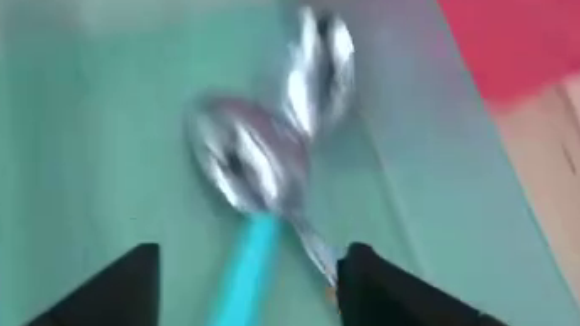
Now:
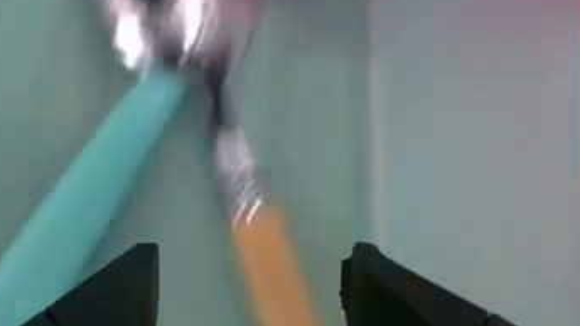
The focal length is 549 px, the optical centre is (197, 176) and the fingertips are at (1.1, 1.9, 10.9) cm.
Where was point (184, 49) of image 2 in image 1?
[267, 200]
